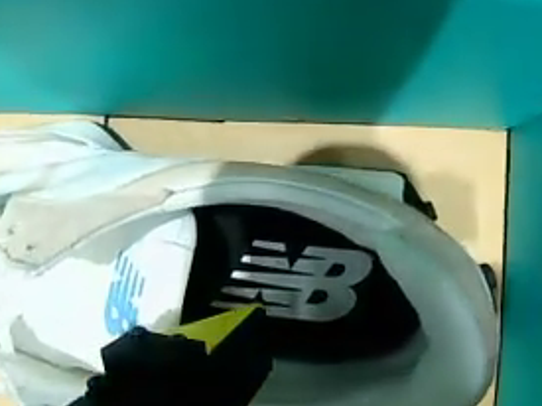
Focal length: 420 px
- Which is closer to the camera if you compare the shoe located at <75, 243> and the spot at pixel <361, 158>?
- The shoe located at <75, 243>
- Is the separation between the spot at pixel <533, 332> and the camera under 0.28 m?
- Yes
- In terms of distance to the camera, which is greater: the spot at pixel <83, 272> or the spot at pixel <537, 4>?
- The spot at pixel <83, 272>
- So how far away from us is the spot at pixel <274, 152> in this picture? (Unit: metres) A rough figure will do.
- Approximately 0.20 m
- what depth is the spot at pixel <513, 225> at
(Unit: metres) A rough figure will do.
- Approximately 0.18 m
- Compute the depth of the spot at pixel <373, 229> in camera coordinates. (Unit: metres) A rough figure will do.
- Approximately 0.10 m
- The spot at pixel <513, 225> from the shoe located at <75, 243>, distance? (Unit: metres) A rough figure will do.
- Approximately 0.19 m
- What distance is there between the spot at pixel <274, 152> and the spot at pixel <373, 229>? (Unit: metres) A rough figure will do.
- Approximately 0.10 m
